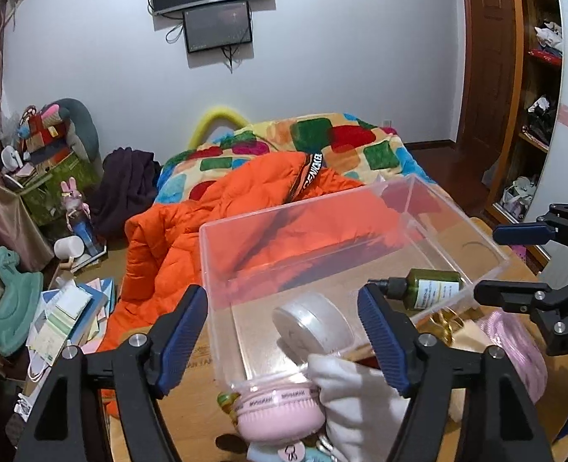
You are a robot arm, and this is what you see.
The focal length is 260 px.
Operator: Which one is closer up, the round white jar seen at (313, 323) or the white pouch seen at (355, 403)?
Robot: the white pouch
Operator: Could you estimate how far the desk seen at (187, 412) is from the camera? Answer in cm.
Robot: ~17.2 centimetres
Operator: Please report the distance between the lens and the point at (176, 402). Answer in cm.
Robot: ~17.8 centimetres
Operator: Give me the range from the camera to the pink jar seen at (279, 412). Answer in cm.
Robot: ~12.7 centimetres
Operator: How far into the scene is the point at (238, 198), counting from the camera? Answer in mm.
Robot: ~342 millimetres
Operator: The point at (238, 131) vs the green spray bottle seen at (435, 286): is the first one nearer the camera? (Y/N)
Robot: N
